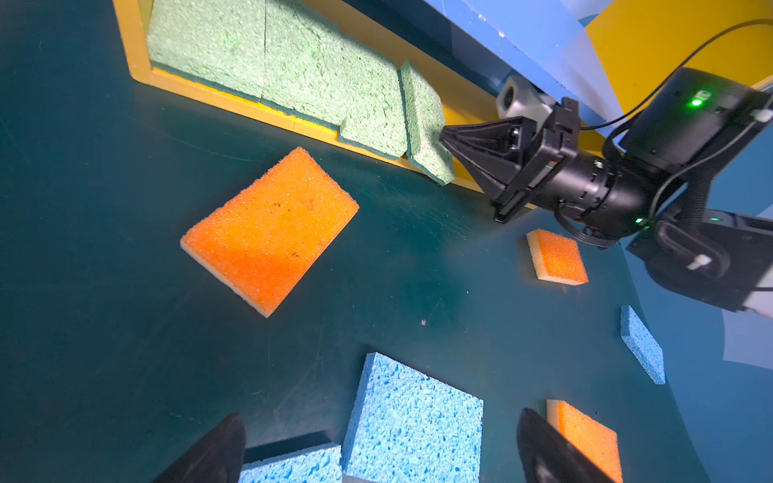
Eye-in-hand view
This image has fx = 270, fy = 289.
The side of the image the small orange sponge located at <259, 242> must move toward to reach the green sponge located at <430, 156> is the right.
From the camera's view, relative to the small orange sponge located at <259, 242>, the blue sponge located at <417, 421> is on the right.
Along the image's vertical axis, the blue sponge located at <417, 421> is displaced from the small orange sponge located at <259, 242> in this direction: down.
